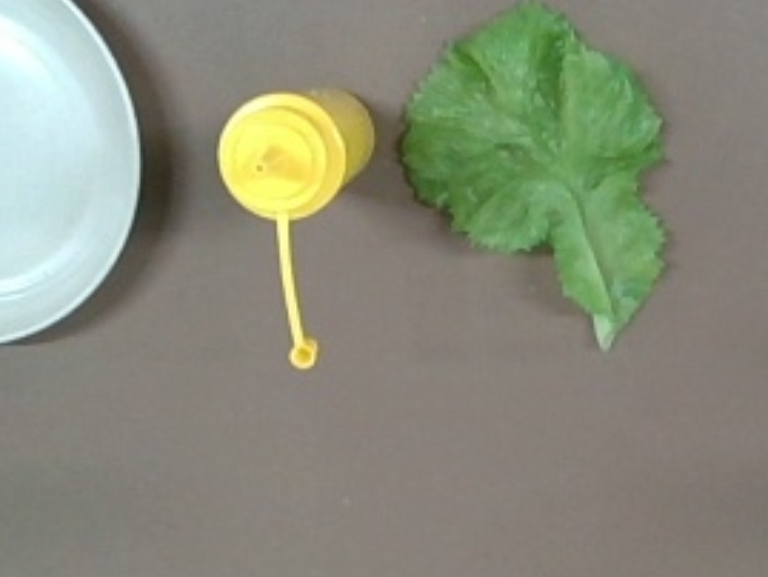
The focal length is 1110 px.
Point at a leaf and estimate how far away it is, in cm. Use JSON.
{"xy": [532, 132], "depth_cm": 53.7}
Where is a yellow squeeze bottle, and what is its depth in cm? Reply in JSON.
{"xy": [292, 147], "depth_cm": 40.3}
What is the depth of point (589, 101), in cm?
52.8
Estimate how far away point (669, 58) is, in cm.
54.1
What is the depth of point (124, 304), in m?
0.573
